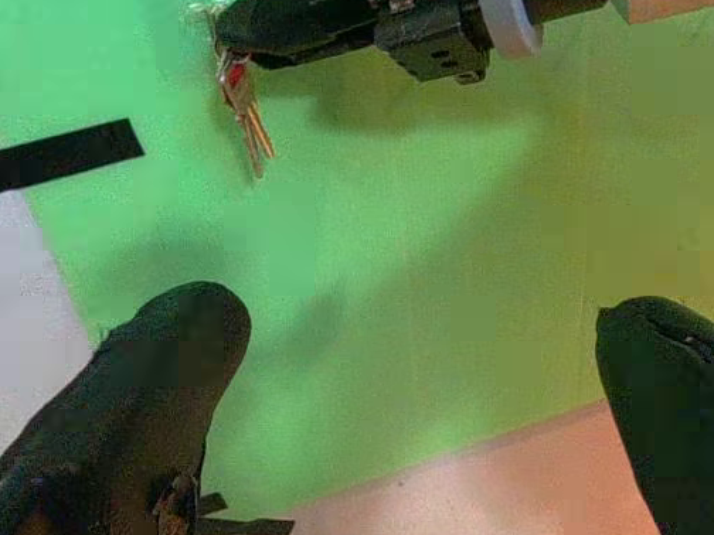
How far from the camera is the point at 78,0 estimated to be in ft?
0.72

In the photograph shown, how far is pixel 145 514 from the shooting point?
0.221ft

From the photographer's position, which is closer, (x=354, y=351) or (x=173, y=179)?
(x=173, y=179)

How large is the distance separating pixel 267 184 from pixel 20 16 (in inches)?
4.48

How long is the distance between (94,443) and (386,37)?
15.0cm

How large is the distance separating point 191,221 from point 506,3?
6.64 inches

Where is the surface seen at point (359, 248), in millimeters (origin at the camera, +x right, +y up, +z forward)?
(1, 10, 301)

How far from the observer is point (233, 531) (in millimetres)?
356

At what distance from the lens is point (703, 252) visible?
385 mm

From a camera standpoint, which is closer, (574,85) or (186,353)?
(186,353)

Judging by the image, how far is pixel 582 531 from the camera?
47.7cm

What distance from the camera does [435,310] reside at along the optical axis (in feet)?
1.09

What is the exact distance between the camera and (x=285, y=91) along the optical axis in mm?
256

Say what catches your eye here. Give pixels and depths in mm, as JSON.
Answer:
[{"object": "keys", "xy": [242, 109], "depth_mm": 249}]

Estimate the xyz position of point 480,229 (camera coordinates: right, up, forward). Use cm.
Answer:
(6.8, 2.0, 31.9)

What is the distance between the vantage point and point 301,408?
1.092 feet

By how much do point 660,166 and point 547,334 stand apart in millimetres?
122

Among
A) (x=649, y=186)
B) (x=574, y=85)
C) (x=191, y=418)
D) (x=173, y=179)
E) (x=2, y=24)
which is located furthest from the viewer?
(x=649, y=186)
